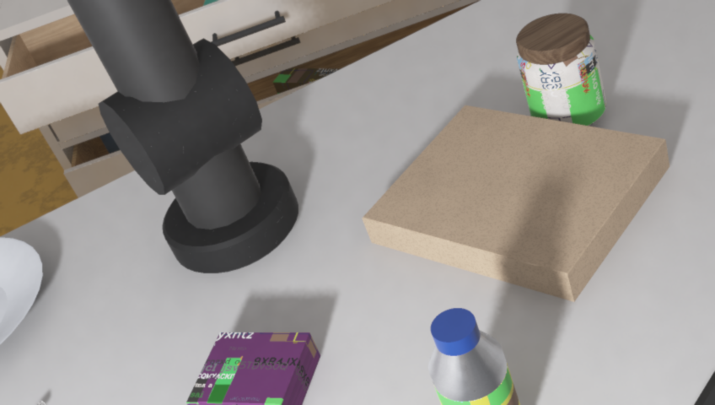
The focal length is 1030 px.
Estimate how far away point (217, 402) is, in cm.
79.4
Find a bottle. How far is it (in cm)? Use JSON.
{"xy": [468, 363], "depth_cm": 66.1}
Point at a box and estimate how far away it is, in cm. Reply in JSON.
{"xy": [519, 198], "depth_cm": 86.7}
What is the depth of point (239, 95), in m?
0.901
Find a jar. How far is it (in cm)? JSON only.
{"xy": [561, 69], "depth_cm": 91.7}
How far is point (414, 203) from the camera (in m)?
0.905
